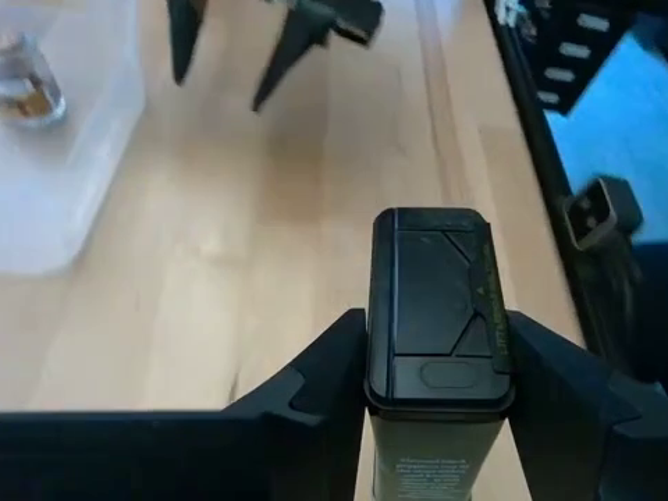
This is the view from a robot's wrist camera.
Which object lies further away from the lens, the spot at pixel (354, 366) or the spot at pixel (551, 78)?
It would be the spot at pixel (551, 78).
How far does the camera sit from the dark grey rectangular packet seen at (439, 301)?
Roughly 0.098 meters from the viewpoint.
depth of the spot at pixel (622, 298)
Approximately 0.310 meters.
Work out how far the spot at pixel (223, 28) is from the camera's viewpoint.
The camera is 0.441 meters from the spot at pixel (223, 28).
